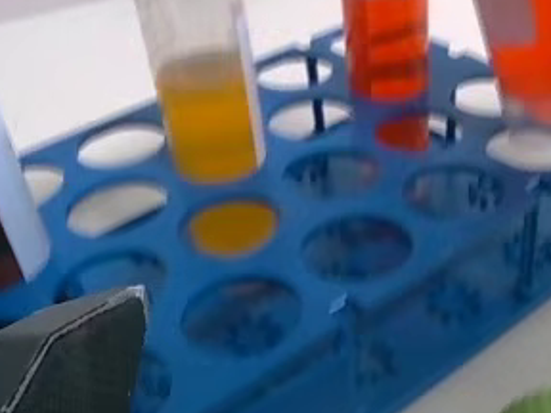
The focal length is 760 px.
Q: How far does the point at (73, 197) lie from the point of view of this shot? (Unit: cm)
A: 22.7 centimetres or so.
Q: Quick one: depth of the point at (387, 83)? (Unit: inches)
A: About 10.0 inches from the camera.
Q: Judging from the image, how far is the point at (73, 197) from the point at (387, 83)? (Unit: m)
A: 0.107 metres
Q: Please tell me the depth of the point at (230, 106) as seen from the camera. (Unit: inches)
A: The point at (230, 106) sits about 8.5 inches away.
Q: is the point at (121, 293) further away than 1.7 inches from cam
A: yes
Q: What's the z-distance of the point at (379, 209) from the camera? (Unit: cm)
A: About 20.2 centimetres.
